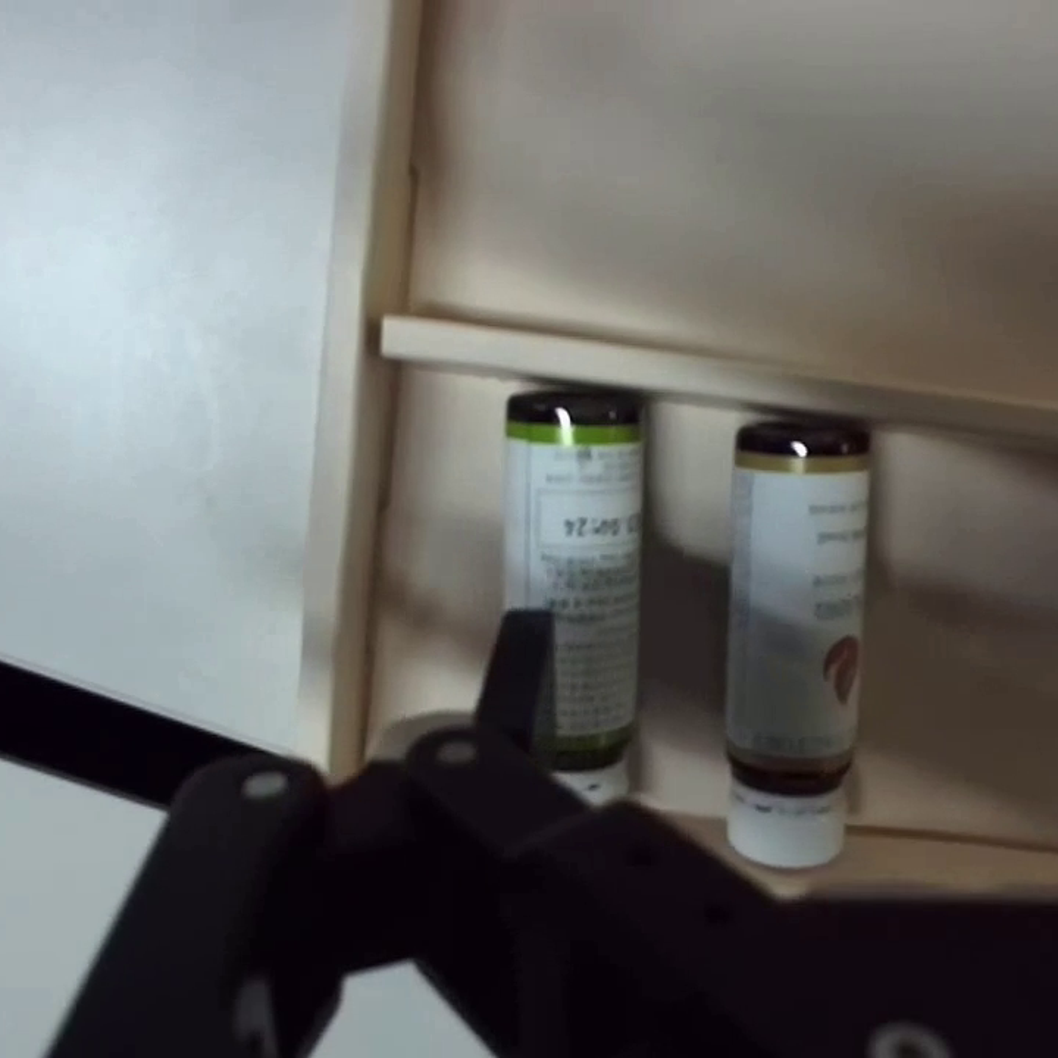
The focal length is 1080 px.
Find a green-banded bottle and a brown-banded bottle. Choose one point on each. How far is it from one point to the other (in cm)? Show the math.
Green-banded bottle: pixel (592, 513), depth ≈ 18.1 cm
Brown-banded bottle: pixel (794, 601), depth ≈ 18.5 cm
Difference across the image ≈ 3.7 cm
Depth difference = 18.5 - 18.1 = 0.4 cm
Total distance = sqrt(difference across the image^2 + depth difference^2) = sqrt(3.7^2 + 0.4^2) = 3.7 cm
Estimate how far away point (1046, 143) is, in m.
0.195
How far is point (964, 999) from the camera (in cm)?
8.2
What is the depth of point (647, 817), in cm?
9.7
